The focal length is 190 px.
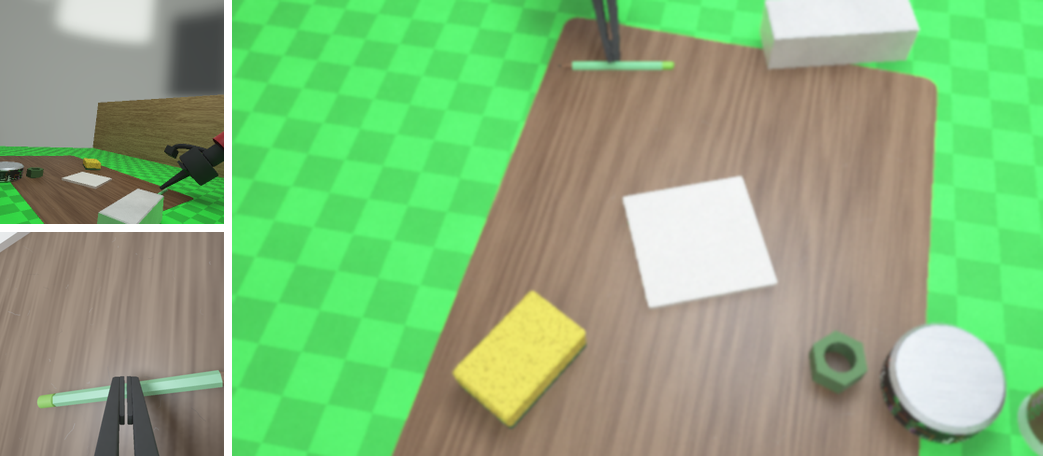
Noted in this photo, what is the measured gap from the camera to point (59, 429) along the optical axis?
112mm

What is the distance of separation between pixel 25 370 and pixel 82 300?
6.2 cm

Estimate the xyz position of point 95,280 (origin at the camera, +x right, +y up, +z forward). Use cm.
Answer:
(-1.1, 4.3, 12.7)

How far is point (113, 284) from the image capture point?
0.121 m

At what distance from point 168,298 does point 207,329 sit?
1.06 inches

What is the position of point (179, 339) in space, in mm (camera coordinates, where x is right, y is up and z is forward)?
(35, 2, 96)

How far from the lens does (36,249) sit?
15.9 cm

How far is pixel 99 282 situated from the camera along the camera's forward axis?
0.413 ft

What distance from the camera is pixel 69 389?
0.378 feet

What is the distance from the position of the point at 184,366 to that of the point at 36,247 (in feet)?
0.492

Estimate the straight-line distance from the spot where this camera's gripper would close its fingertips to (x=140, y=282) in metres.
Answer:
0.061

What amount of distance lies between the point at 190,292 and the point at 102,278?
58 mm

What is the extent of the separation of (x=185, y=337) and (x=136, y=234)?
78 millimetres

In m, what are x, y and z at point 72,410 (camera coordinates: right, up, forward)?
(-0.023, -0.039, 0.111)

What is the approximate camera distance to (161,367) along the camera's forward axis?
3.81 inches

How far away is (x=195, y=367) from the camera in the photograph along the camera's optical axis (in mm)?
90

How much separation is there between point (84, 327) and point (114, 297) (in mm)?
27

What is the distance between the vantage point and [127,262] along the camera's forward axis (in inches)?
4.76

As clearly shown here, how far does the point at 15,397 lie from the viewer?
0.427ft
